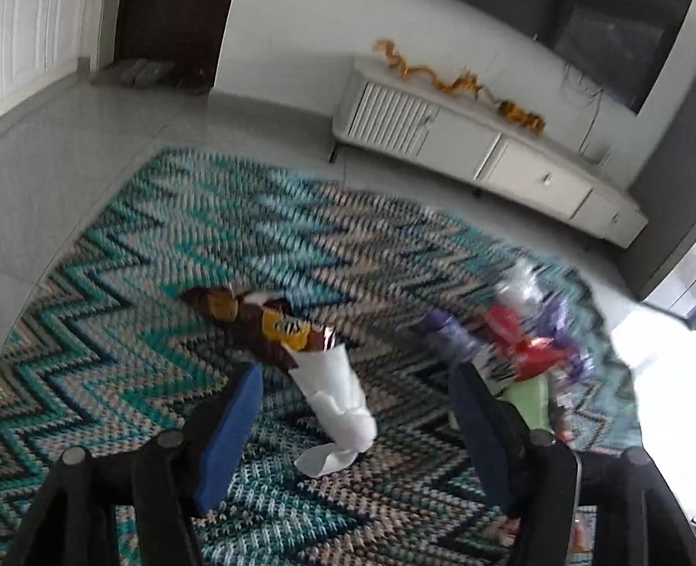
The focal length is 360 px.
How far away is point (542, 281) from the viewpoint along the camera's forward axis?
1.273 feet

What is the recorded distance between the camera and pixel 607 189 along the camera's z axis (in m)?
1.391

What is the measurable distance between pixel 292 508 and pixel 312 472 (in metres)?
0.024

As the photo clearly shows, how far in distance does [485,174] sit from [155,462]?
1.552 m

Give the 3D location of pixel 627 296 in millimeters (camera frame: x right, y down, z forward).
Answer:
(1562, 89, 1544)

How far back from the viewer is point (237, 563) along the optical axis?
13.5 cm

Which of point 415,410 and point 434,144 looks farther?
point 434,144

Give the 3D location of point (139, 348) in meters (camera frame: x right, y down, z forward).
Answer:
(-0.134, 0.043, 0.198)

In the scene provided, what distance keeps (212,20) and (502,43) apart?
156.3cm

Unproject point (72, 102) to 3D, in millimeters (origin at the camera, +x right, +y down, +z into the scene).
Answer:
(-1373, -874, 1188)

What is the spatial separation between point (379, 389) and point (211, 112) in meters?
1.556

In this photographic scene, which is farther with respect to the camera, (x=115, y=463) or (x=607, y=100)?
(x=607, y=100)

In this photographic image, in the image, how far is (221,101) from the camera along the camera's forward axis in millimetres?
1410

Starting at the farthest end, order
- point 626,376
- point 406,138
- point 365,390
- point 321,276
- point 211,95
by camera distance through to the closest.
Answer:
1. point 211,95
2. point 406,138
3. point 626,376
4. point 321,276
5. point 365,390

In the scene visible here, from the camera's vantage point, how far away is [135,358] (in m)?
0.193

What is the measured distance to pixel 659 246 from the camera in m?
1.433

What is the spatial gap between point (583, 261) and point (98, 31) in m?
3.134

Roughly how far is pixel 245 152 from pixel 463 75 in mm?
950

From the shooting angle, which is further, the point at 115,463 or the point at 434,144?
the point at 434,144

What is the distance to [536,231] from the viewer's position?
1.584m

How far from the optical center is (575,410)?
270 mm

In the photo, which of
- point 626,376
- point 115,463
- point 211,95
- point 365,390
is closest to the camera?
point 115,463

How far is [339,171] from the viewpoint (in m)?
1.339
